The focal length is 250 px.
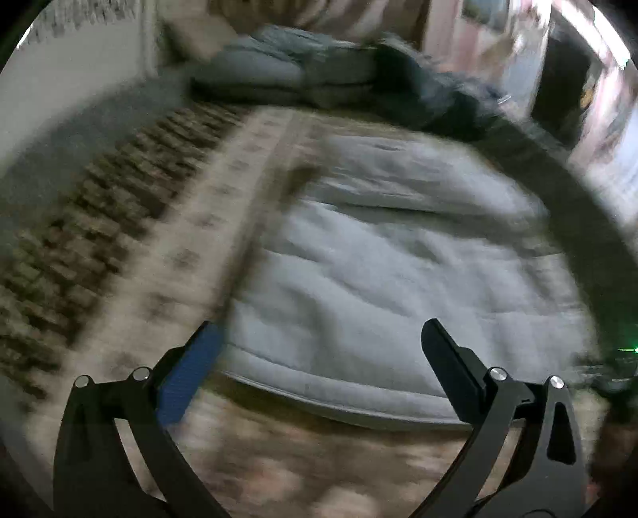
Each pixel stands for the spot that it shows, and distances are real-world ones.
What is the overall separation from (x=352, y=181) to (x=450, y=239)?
0.179 meters

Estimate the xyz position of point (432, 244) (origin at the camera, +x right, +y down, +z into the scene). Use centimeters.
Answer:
(15.8, -1.4, 31.8)

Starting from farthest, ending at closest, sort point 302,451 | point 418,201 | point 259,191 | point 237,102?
point 237,102
point 259,191
point 418,201
point 302,451

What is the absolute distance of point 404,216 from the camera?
1.186ft

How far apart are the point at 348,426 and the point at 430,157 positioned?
396 mm

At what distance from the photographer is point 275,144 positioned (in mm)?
628

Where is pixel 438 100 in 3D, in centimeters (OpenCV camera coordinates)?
(48.9, -62.9, 77.1)

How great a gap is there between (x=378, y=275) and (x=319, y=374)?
121mm

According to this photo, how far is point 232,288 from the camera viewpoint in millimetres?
302

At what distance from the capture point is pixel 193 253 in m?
0.339

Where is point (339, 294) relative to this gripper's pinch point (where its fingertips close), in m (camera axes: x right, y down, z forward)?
(0.020, 0.000, 0.086)

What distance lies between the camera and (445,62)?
1015mm

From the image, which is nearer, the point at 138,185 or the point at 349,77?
the point at 138,185

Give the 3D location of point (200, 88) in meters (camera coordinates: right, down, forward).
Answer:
(-0.595, -0.843, 0.935)

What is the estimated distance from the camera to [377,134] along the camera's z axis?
0.736 m

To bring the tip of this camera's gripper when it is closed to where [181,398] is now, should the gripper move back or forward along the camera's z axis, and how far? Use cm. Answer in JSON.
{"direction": "back", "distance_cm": 6.4}

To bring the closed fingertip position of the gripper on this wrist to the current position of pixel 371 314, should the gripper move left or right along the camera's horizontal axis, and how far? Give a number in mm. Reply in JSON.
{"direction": "right", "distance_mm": 45}

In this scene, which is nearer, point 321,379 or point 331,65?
point 321,379

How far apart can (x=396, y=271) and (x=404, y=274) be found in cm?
1.0

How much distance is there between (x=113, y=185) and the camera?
0.471 meters

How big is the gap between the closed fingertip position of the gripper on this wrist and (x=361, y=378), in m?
0.071

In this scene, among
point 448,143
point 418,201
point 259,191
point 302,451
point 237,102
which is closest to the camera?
point 302,451

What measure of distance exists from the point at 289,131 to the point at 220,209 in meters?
0.420

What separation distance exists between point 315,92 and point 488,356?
1.078 metres

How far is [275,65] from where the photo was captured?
85.1 centimetres

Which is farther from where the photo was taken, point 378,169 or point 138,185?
point 138,185

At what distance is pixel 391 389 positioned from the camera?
15.8 cm
